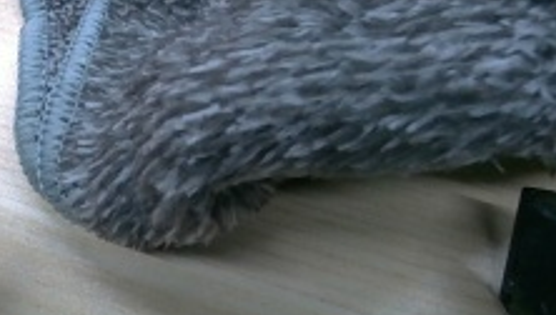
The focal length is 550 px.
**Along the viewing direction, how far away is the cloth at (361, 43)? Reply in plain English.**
About 7.0 cm from the camera.

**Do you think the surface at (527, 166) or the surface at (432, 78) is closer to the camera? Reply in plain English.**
The closer one is the surface at (432, 78).

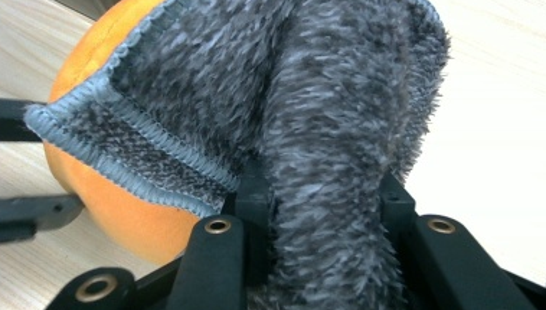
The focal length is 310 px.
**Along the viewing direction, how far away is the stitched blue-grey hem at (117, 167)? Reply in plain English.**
About 8.3 cm from the camera.

